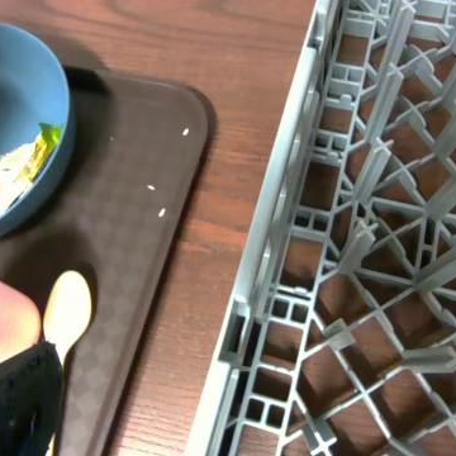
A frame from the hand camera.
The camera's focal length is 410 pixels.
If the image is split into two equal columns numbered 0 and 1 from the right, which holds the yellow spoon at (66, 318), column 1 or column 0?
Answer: column 1
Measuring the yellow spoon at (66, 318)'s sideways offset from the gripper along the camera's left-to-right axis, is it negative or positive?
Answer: negative
